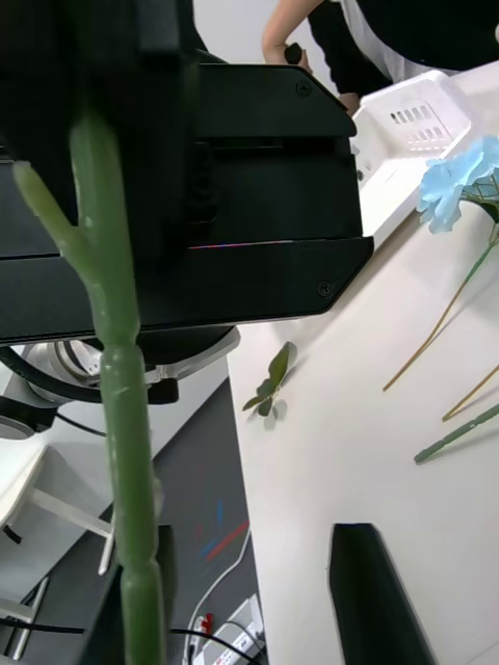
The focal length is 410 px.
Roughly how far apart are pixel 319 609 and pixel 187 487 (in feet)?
7.30

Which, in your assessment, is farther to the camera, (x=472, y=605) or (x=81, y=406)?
(x=81, y=406)

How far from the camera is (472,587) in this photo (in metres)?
0.26

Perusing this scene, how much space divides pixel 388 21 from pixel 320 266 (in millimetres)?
1263

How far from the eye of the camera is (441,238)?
51.6cm

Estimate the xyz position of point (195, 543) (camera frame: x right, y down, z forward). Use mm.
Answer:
(-236, 1030, 1989)

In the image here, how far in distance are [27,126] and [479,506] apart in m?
0.34

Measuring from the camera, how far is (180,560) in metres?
2.01

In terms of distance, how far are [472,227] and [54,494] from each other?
3.41 meters

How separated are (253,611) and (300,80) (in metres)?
1.57

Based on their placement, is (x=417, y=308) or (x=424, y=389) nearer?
(x=424, y=389)

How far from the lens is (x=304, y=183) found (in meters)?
0.11

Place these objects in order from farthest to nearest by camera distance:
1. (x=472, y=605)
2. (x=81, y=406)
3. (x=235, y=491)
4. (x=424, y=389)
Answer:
(x=81, y=406)
(x=235, y=491)
(x=424, y=389)
(x=472, y=605)

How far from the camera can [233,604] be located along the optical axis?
1531 mm

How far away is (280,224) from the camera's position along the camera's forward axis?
0.347 feet

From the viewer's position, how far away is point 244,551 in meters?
1.67

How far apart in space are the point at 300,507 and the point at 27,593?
155.03 inches

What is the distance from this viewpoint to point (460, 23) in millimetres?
950

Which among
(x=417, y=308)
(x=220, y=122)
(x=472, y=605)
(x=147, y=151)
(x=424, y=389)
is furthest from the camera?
(x=417, y=308)

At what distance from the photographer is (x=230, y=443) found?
234.6 cm

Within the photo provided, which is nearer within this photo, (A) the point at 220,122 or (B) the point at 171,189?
(B) the point at 171,189

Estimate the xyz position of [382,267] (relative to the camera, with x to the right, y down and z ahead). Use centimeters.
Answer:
(19.9, -9.6, 59.0)

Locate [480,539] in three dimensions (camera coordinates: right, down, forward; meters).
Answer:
(0.161, 0.140, 0.275)
